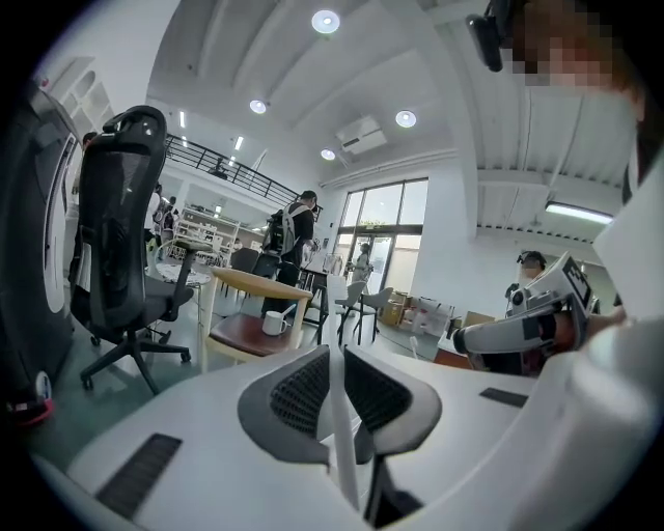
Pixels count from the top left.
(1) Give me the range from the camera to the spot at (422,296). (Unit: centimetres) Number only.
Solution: 357.7
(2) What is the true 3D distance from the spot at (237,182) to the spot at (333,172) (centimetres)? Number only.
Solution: 432.0
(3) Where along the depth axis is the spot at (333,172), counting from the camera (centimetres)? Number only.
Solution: 686.5
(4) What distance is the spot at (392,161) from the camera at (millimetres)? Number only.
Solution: 4526
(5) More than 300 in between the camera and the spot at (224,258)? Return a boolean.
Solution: False
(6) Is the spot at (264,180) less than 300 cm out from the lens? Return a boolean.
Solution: False
